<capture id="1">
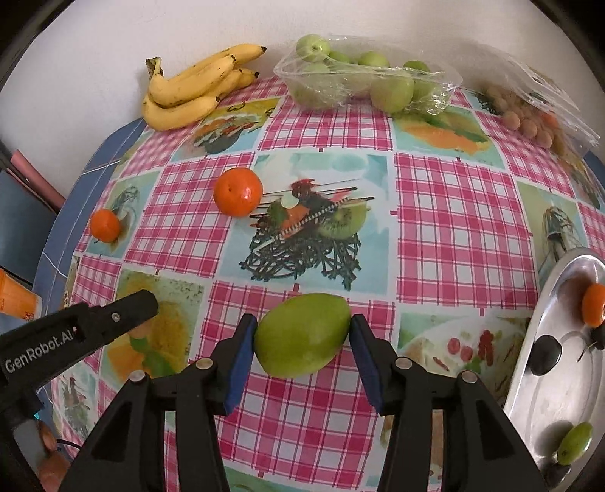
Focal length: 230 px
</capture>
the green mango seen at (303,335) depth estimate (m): 0.096
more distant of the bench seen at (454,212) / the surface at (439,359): bench seen at (454,212)
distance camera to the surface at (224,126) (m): 0.239
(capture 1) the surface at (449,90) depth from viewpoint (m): 0.138
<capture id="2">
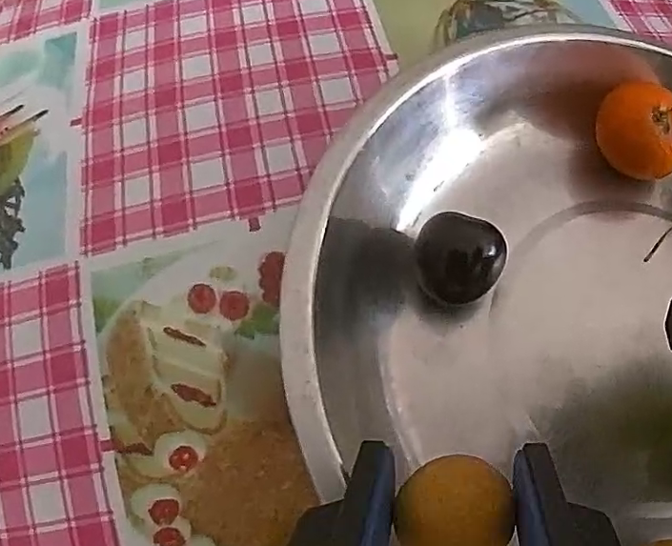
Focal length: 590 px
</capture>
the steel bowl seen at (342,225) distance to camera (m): 0.162
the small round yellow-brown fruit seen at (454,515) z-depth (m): 0.102
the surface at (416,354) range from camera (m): 0.172
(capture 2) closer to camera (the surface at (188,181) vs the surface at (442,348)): surface at (442,348)
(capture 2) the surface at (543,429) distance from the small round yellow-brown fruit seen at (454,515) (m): 0.073
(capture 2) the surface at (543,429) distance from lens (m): 0.163
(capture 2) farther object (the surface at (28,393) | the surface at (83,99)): surface at (83,99)
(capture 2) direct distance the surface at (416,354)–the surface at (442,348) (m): 0.009
